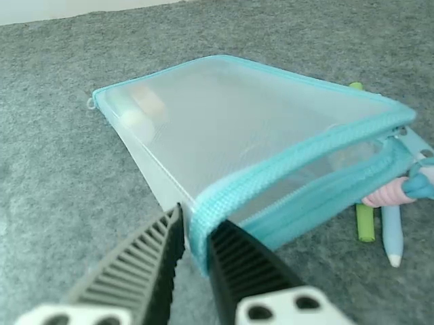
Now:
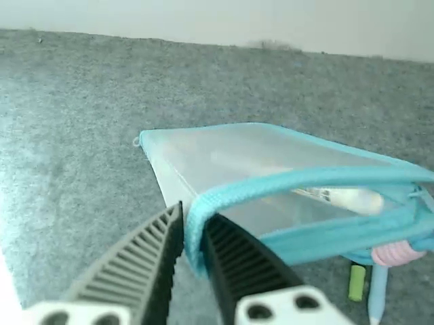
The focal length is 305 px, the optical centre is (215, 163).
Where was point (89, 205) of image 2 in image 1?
[44, 202]
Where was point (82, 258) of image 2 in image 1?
[43, 263]
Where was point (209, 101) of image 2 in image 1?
[164, 63]
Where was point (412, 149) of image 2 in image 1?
[400, 64]
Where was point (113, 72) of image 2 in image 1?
[53, 56]
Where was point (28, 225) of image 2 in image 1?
out of view
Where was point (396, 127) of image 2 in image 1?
[377, 45]
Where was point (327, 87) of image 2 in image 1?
[293, 21]
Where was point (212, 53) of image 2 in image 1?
[160, 13]
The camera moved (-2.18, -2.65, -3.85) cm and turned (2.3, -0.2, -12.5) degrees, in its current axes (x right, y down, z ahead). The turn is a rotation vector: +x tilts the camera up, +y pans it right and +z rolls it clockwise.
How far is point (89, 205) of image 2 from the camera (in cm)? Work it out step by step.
Match in image 1: (44, 202)
Lens distortion: small
Corrected for the turn = (44, 202) rotated by (-2.3, 0.2, 12.5) degrees = (39, 176)
Parallax in x = 39 − 89 = -50 px
Pixels from centre = 39 − 215 = -176 px
Depth = (focal length × move right − pixels from centre × move ahead) ÷ parallax = (305 × (-2.18) − (-176) × (-3.85)) ÷ (-50) = (-664.9 − 677.6) ÷ (-50) = -1342.5 ÷ (-50) = 26.9 cm
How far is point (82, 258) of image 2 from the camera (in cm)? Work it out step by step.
Match in image 1: (43, 263)
Lens distortion: small
Corrected for the turn = (43, 263) rotated by (-2.3, 0.2, 12.5) degrees = (23, 236)
Parallax in x = 23 − 82 = -59 px
Pixels from centre = 23 − 215 = -192 px
Depth = (focal length × move right − pixels from centre × move ahead) ÷ parallax = (305 × (-2.18) − (-192) × (-3.85)) ÷ (-59) = (-664.9 − 739.2) ÷ (-59) = -1404.1 ÷ (-59) = 23.8 cm
